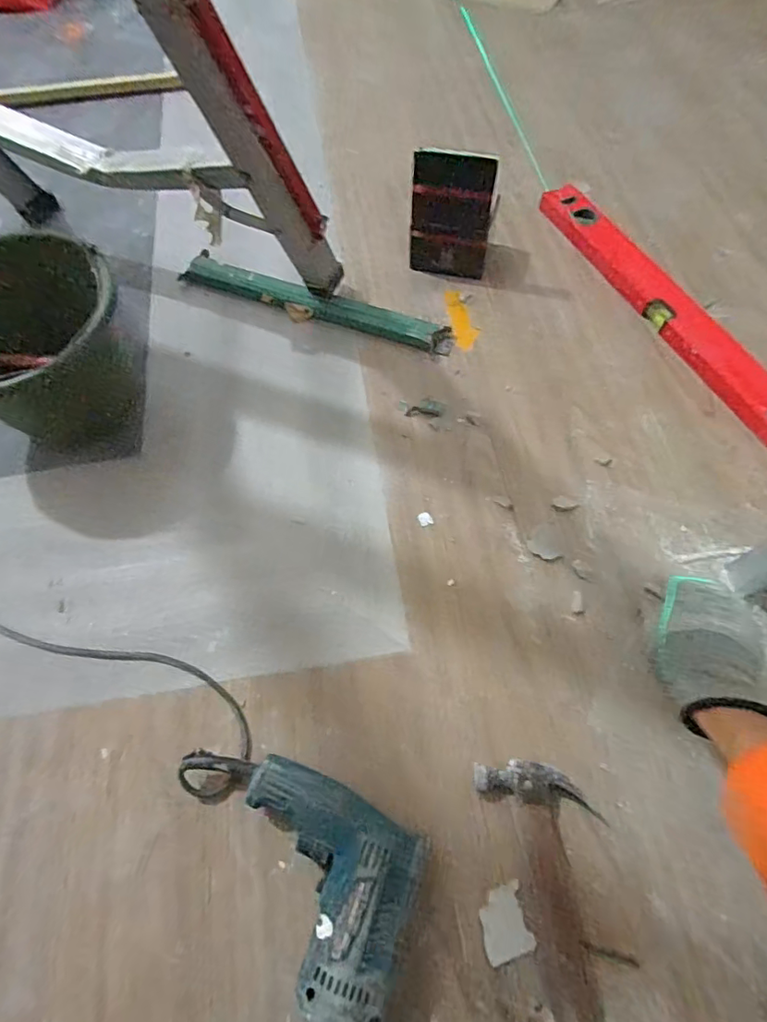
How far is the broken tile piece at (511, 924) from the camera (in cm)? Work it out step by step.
Edges: (493, 888), (514, 960)
Physical size ≈ 6.5 cm
Size in pixels = √((514 - 493)² + (960 - 888)²) = 75 px
Focal length ≈ 530 px
Depth = focal length · physical size / size in pixels = 530 · 6.5 / 75 = 45.9 cm
